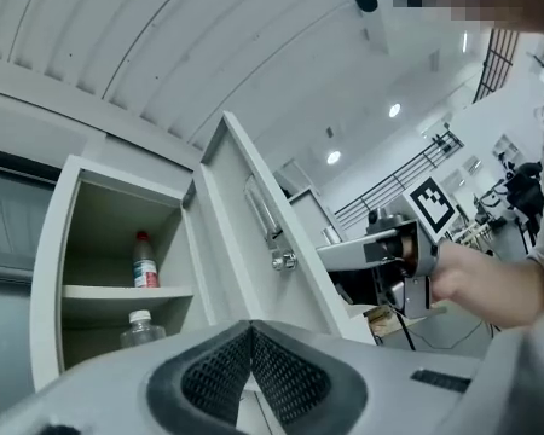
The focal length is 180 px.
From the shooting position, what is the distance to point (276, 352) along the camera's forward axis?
77mm

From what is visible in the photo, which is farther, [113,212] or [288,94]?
[288,94]

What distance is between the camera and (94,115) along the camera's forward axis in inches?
27.79

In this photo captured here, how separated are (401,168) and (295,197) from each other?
7.121 metres

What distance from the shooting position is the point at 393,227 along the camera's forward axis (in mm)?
189

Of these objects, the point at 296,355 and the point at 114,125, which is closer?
the point at 296,355

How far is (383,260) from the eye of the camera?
0.176 meters

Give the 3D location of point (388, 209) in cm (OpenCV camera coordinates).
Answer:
(15.5, -1.2, 22.6)

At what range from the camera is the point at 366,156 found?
6460 millimetres

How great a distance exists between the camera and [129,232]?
1.450 feet

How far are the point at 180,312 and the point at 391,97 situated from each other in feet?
23.088

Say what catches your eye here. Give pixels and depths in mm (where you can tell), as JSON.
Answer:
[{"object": "clear bottle", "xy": [140, 329]}, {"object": "red-capped bottle", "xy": [145, 262], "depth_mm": 424}]

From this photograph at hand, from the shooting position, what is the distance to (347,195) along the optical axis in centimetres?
659.8

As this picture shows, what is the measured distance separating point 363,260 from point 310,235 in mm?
403

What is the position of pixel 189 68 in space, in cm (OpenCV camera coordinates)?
(-50.3, -98.9, 93.9)

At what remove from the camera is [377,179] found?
6190 mm

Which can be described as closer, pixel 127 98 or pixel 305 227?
pixel 305 227

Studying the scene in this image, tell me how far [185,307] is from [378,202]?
23.117 feet
